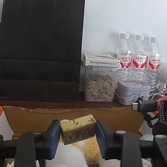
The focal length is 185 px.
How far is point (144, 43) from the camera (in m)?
0.662
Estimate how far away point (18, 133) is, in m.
0.369
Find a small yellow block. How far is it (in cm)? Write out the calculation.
Position in the image: (79, 128)
Endpoints: (76, 118), (80, 141)
Size in the image = sqrt((80 - 76)**2 + (141 - 118)**2) = 23 px
Physical size ~ 1.9 cm
Depth = focal length * physical size / size in the image = 185 * 1.9 / 23 = 15.3 cm
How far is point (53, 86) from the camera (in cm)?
56.6
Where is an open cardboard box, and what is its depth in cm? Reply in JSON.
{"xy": [77, 112], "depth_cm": 37.3}
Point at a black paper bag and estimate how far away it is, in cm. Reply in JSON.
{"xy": [42, 47], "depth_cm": 53.7}
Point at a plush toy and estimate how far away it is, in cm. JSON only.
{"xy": [77, 157], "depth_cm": 22.7}
